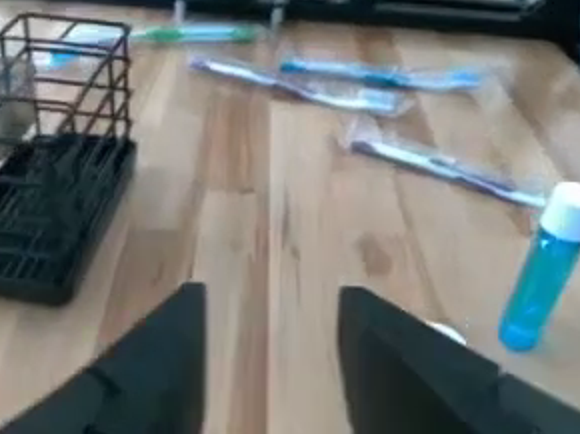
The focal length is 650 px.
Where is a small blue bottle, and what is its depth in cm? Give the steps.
Pixel: (577, 203)
Opposite edges: (526, 256), (569, 277)
Apparent span = √((569 − 526)² + (277 − 256)²) = 48 px
Actual span ≈ 2.2 cm
Depth = focal length × actual span ÷ apparent span = 650 × 2.2 ÷ 48 = 29.8 cm
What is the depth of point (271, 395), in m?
0.305
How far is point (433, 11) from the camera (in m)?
0.711
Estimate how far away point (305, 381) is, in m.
0.313
